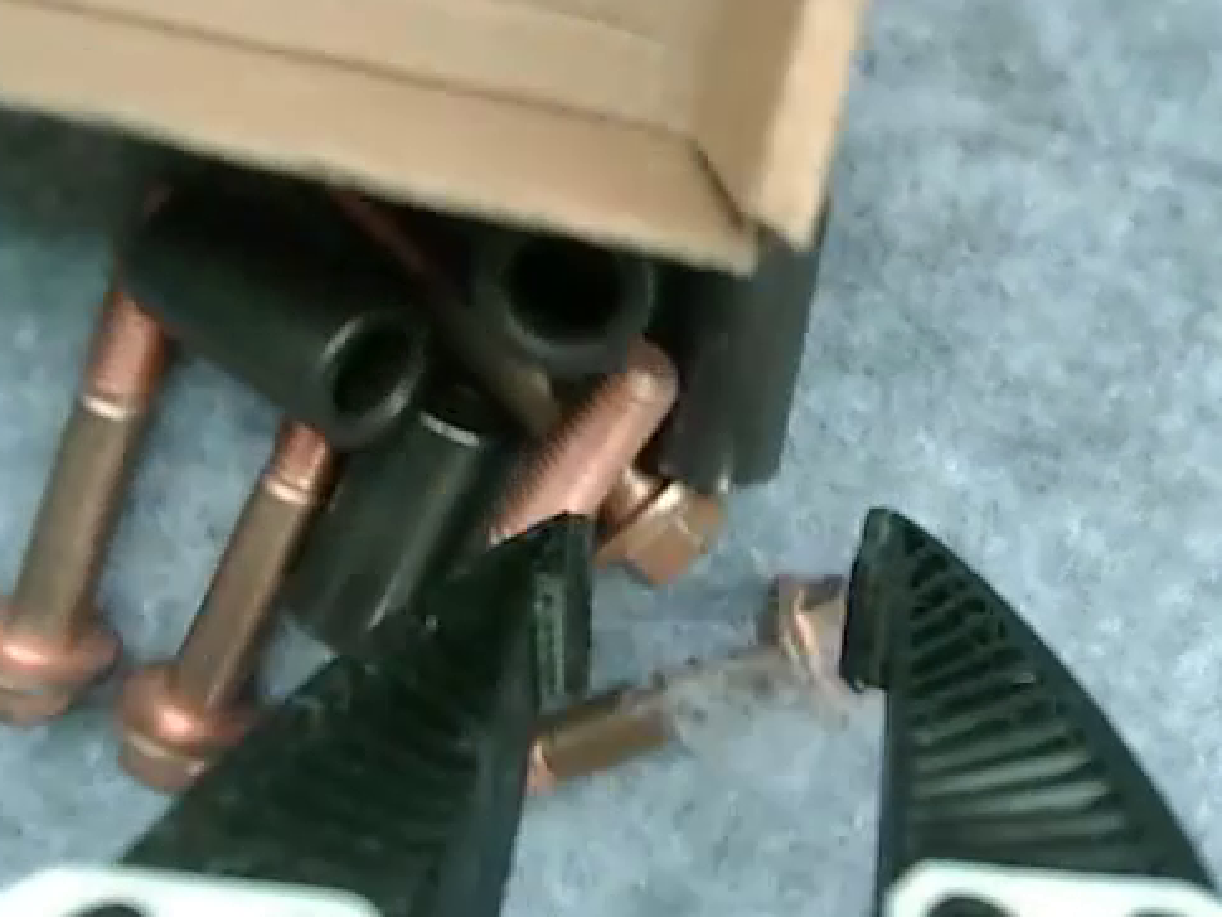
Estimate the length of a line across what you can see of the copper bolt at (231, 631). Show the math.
Real span ≈ 5.0 cm
Edges: (141, 781), (331, 467)
Apparent span = √((331 − 141)² + (781 − 467)²) = 367 px
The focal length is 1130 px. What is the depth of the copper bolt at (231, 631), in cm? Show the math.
Distance = focal length × real span / apparent span = 1130 × 5.0 / 367 = 15.4 cm
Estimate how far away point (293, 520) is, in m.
0.145
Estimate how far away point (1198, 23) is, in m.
0.131
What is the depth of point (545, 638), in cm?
11.2
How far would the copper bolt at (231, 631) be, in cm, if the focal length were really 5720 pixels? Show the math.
Distance = focal length × real span / apparent span = 5720 × 5.0 / 367 = 77.9 cm
